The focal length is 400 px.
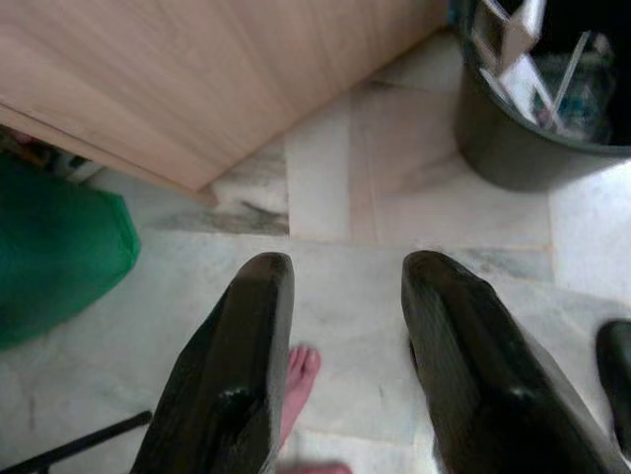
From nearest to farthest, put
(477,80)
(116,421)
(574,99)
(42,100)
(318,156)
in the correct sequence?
(42,100) → (477,80) → (574,99) → (318,156) → (116,421)

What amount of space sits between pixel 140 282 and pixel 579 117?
815 mm

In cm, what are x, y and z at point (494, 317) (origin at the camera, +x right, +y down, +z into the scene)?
(2.9, 1.3, 6.5)

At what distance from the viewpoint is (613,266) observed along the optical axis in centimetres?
60.0

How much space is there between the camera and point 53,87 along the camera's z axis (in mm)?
338

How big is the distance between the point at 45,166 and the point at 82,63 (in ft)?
1.866

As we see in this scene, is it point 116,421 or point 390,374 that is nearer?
point 390,374

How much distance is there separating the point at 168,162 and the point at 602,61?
603 mm

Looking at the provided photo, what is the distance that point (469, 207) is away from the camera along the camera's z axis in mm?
655

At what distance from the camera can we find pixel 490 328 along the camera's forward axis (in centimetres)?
6.3

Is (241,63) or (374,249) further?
(374,249)

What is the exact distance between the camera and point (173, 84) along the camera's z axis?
1.339 ft

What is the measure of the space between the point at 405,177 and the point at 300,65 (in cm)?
27.6

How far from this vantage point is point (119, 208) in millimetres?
814

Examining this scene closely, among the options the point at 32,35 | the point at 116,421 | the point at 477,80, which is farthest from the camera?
the point at 116,421

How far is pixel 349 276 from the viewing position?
0.683 metres

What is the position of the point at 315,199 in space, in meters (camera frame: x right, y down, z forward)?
(-0.004, -0.063, 0.712)

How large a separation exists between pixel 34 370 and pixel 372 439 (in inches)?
29.06

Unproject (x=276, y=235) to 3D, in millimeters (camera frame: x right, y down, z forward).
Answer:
(-75, 0, 721)

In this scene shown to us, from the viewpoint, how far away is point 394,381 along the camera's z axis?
641mm

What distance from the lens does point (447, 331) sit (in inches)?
2.76

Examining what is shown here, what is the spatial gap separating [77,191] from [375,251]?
23.28 inches

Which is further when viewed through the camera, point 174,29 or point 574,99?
point 574,99
